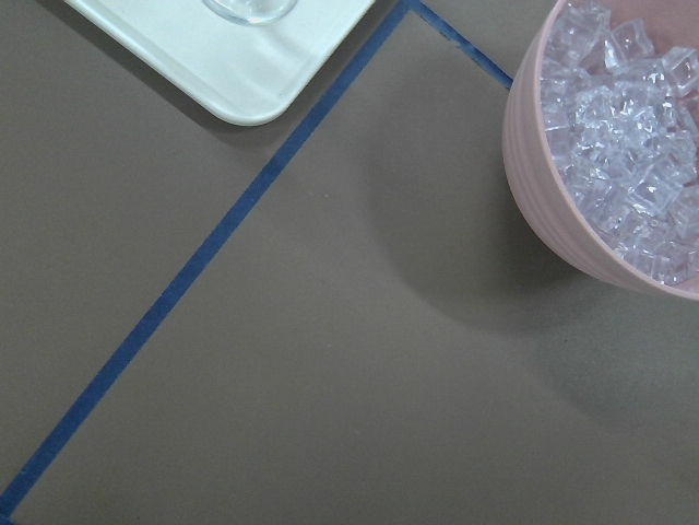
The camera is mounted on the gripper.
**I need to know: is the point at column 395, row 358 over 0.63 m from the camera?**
no

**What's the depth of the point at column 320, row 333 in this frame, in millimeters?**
approx. 309 mm

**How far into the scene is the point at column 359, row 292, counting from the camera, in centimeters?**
approx. 31.8 cm

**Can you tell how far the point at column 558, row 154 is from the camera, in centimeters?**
approx. 28.3 cm

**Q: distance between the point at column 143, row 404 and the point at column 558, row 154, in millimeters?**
approx. 268 mm

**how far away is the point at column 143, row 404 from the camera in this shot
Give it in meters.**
approx. 0.281 m

